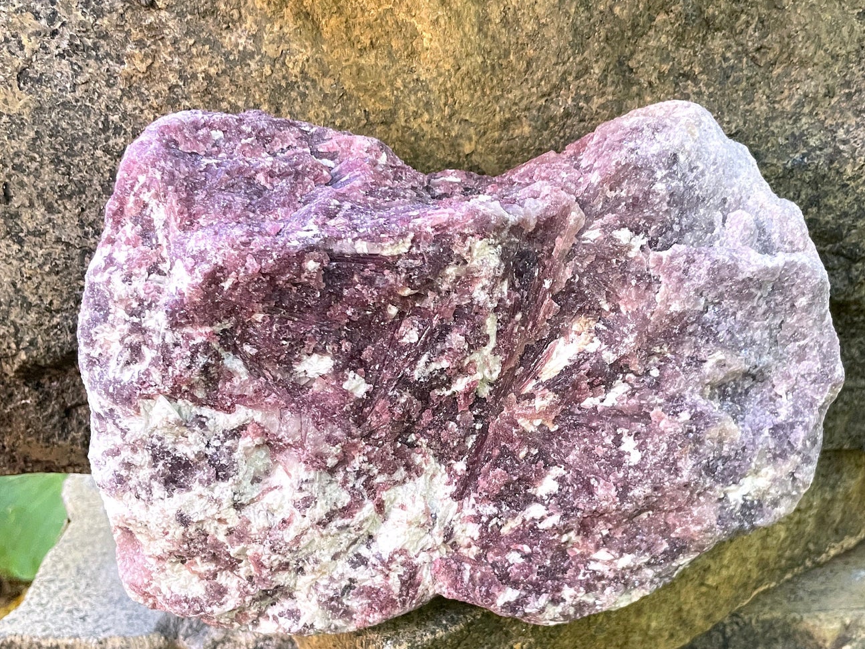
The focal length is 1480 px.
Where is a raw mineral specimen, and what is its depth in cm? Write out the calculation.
Pixel: (444, 371)
Endpoints: (89, 392), (835, 345)
Apparent size = √((835 − 89)² + (392 − 345)²) = 747 px
Actual size ≈ 22.5 cm
Depth = focal length × actual size / apparent size = 1480 × 22.5 / 747 = 44.6 cm
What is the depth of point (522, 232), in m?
0.438
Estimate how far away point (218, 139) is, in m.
0.457
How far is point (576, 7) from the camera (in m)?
0.503
